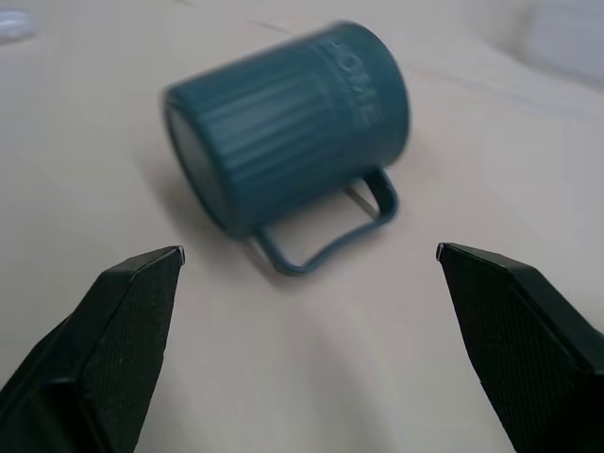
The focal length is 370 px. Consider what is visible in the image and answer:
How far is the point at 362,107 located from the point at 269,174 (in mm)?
54

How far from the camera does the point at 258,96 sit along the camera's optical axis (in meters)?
0.16

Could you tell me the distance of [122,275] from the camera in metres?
0.07

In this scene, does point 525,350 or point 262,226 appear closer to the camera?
point 525,350

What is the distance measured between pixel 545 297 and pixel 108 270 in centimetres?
8.3

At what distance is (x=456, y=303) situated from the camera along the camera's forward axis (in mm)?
94

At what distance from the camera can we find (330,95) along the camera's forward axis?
0.17 meters

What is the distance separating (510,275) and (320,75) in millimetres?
128

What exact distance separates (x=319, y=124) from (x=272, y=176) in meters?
0.03

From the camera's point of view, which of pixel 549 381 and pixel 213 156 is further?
pixel 213 156

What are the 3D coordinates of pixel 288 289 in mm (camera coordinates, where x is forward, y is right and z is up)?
(186, -4, -31)

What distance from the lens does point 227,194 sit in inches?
6.31

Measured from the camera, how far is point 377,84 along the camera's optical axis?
174mm

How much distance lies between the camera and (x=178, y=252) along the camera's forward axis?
0.329 feet

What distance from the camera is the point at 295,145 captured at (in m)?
0.16

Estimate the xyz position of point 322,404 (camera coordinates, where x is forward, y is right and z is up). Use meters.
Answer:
(0.151, 0.010, -0.073)

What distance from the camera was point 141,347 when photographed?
7.3 cm

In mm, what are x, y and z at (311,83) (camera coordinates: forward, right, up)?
(166, 7, 64)

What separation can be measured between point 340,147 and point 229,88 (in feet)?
0.18

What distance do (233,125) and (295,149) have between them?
1.13 inches
